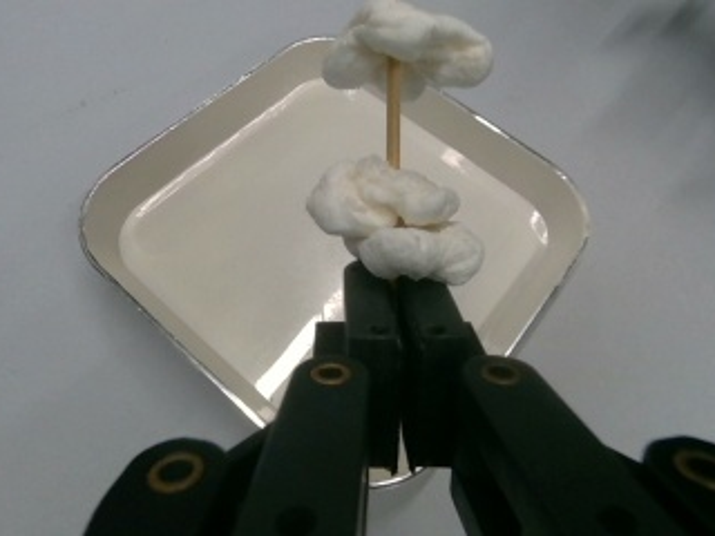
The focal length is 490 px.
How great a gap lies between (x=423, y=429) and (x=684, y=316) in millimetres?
169

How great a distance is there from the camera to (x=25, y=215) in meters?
0.179

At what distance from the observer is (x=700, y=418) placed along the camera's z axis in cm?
17.7

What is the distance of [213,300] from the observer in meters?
0.172

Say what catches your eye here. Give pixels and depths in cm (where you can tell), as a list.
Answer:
- skewer (394, 99)
- square tray (155, 177): 18.4 cm

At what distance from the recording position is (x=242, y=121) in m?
0.206

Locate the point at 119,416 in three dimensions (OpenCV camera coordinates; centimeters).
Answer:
(-7.6, 4.8, 15.1)

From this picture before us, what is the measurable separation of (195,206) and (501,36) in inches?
7.40

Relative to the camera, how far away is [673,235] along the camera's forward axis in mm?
214

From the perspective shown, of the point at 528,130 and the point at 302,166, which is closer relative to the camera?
the point at 302,166

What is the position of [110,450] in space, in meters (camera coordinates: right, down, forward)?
(-0.077, 0.057, 0.147)

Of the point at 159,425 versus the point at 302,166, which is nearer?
the point at 159,425

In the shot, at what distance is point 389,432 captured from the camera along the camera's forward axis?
78 mm

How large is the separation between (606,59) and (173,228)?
9.45 inches

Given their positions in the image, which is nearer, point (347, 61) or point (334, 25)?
point (347, 61)

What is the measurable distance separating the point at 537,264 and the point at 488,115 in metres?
0.082

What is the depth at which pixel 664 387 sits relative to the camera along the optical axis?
18.1 centimetres

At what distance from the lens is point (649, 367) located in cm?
18.4
